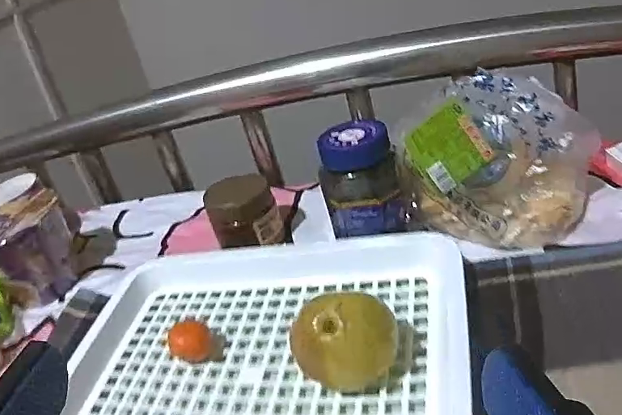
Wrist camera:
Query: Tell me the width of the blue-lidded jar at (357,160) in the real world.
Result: 0.068 m
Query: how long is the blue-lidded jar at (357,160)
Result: 0.101 m
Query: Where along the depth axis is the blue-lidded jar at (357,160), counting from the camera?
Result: 0.406 m
